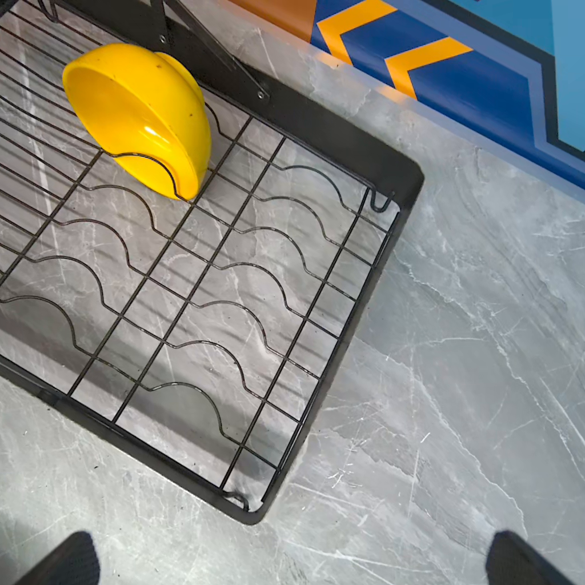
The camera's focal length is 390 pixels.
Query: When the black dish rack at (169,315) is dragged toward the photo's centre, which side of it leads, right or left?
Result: right
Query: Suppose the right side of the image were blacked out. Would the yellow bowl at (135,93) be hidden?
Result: no
